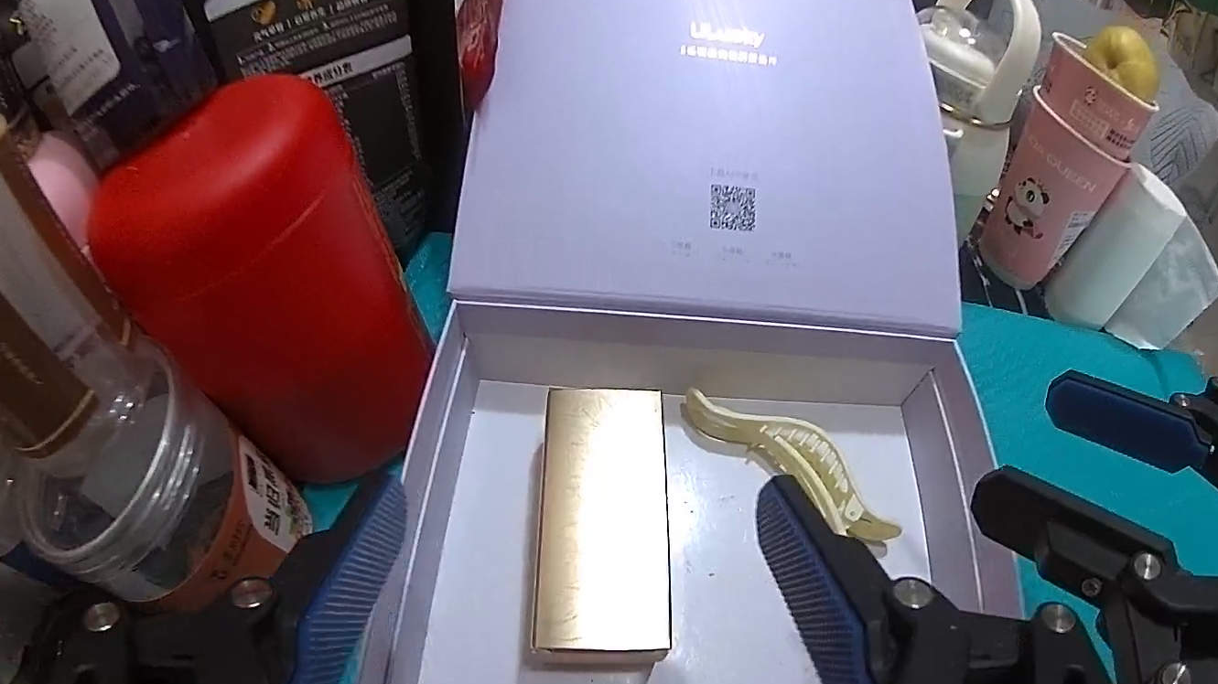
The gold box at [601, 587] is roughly 4 cm across.
